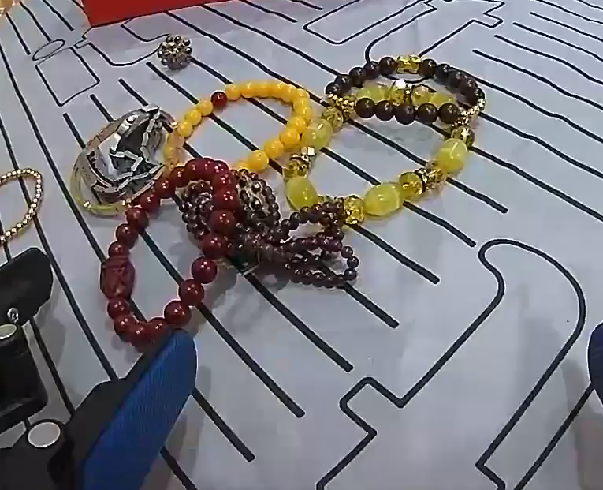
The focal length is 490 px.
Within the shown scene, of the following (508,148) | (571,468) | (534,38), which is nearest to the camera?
(571,468)

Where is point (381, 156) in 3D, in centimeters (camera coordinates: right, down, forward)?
(3.0, -3.3, 17.8)

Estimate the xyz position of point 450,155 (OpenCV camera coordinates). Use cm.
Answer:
(5.2, -3.1, 16.3)

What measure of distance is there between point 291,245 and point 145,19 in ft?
0.751

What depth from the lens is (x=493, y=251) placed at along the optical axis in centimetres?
14.4

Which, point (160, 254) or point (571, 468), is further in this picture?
point (160, 254)

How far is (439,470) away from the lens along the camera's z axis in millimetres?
109

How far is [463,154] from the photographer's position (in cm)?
16.4

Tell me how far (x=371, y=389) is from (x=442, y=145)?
3.61 inches

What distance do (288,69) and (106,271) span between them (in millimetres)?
127

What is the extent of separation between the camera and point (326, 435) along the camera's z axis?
4.71 inches

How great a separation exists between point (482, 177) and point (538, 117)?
1.70 inches

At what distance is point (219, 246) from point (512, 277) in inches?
3.45

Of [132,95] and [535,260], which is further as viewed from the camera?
[132,95]

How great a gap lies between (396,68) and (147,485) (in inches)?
7.47

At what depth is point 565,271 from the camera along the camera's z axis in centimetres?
13.4

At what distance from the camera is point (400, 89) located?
0.622ft

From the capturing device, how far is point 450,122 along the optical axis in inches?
6.80

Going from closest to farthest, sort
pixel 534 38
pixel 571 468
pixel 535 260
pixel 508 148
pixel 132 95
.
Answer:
pixel 571 468 < pixel 535 260 < pixel 508 148 < pixel 534 38 < pixel 132 95

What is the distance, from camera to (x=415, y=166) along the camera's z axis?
0.565ft

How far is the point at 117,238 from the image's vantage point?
170mm

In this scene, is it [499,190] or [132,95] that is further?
[132,95]

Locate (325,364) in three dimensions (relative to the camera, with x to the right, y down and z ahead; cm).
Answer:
(0.6, 3.3, 13.2)
